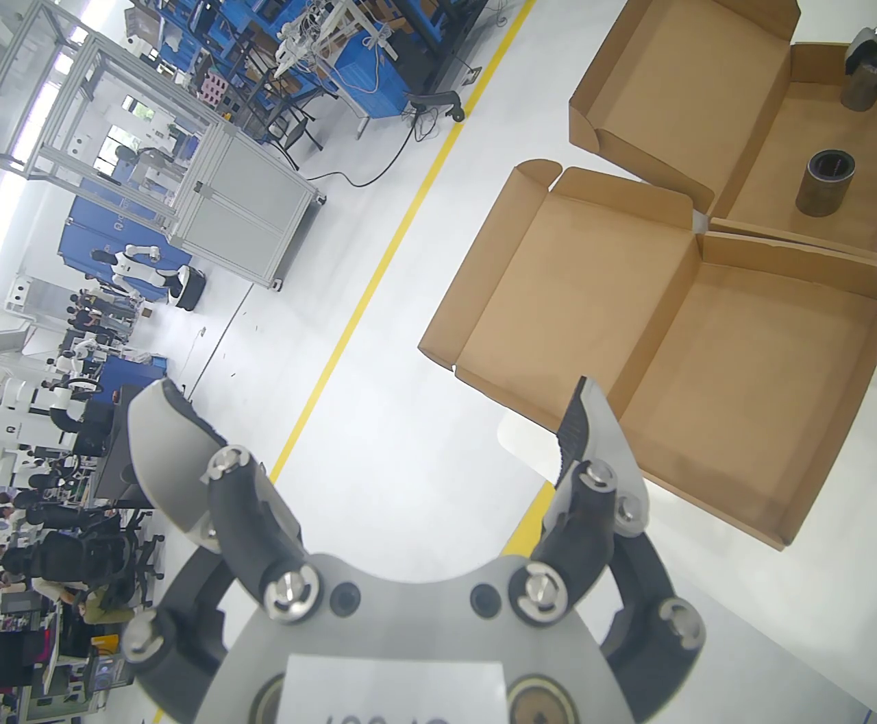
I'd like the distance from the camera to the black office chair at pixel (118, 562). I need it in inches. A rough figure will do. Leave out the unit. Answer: 116
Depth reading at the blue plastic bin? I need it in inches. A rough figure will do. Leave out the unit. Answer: 78
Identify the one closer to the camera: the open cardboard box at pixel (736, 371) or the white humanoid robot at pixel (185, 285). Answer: open cardboard box
